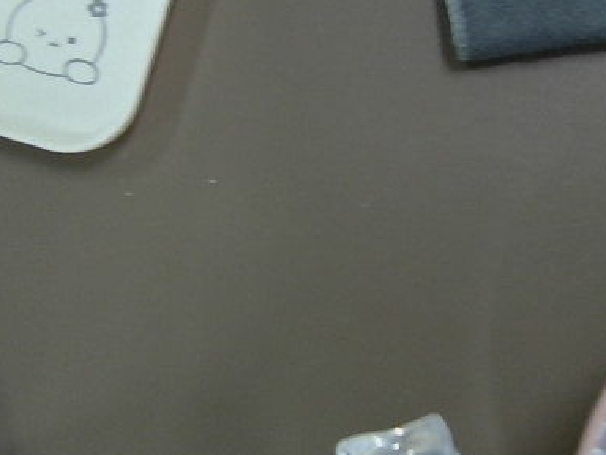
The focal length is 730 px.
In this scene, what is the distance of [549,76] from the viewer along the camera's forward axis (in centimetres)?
32.7

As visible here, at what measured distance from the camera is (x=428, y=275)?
332 millimetres

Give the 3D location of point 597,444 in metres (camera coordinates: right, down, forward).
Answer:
(0.099, 0.073, 0.245)

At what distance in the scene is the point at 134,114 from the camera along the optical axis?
364mm

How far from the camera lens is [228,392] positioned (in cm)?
34.6

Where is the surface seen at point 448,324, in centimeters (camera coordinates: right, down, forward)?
(6.6, 4.4, 32.8)

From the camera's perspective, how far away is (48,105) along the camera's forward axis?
14.65 inches

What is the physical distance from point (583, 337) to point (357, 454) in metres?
0.185

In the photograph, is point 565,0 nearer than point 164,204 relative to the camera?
Yes

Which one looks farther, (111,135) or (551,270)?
(111,135)

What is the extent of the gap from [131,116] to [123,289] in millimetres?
83

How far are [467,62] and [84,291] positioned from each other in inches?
8.39

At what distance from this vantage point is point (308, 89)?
0.349m

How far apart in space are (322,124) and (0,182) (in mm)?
164

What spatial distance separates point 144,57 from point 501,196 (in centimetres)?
18.6

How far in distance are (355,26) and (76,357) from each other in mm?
207

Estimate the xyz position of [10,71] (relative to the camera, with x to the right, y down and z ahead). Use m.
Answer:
(-0.148, -0.079, 0.378)

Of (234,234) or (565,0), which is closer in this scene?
(565,0)

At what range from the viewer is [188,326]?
352 mm

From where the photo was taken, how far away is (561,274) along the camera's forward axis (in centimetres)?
32.0

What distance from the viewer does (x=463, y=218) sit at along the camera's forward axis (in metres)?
0.330
